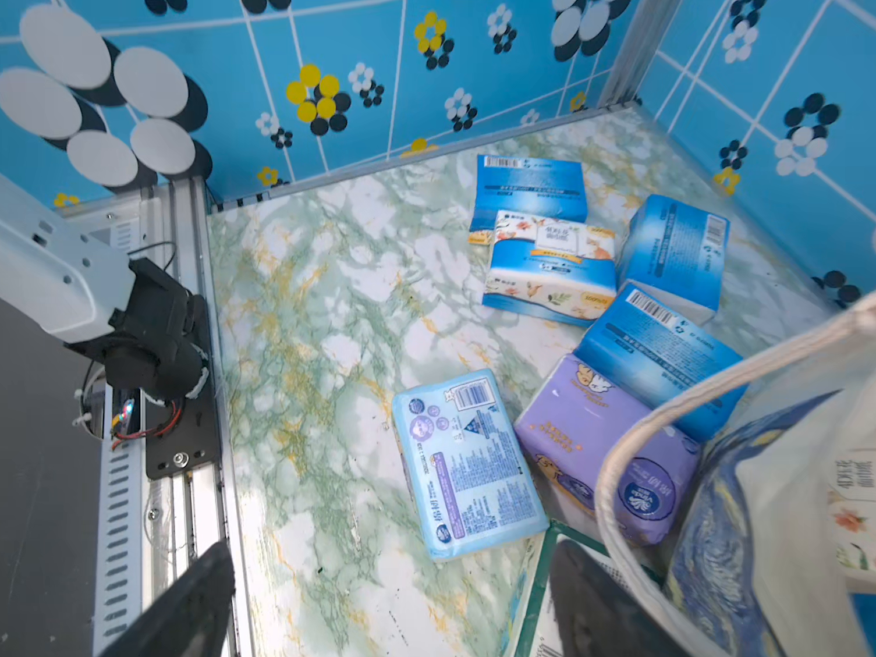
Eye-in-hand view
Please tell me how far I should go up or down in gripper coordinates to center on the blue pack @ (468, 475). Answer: The gripper should go 15.9 cm down.
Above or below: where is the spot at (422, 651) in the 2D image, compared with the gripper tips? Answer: In the 2D image, the spot at (422, 651) is below the gripper tips.
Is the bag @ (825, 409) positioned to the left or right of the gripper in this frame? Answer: The bag @ (825, 409)? right.
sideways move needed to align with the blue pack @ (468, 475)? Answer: It comes to 7.1 cm to the right.
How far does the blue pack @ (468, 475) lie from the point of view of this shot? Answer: Its depth is about 33.6 cm.
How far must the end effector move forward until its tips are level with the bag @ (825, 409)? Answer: That'd be 8.8 cm.
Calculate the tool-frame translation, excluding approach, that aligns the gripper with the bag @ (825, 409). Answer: The gripper should go 20.5 cm to the right and 2.1 cm down.
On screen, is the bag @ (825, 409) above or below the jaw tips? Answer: In the picture, the bag @ (825, 409) is above the jaw tips.
